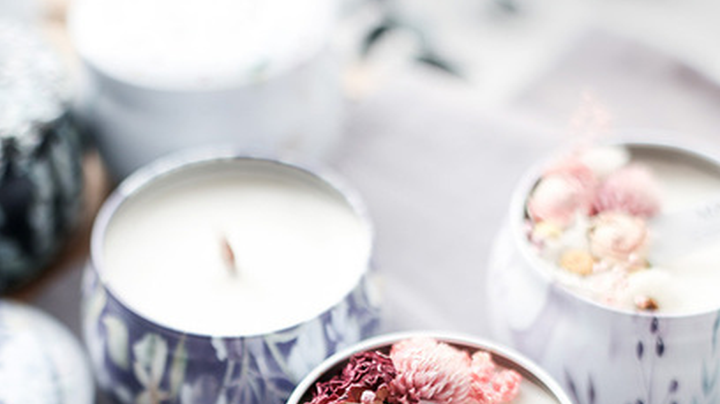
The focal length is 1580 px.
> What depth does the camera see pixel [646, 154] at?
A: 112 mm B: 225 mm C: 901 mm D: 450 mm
D
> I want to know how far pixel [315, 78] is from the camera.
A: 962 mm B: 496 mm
B
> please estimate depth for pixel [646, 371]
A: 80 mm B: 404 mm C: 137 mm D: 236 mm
B
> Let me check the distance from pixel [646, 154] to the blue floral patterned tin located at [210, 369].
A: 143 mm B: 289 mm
A
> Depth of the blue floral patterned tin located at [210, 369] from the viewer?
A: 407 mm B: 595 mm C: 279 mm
A
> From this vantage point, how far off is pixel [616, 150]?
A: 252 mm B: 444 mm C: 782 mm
B
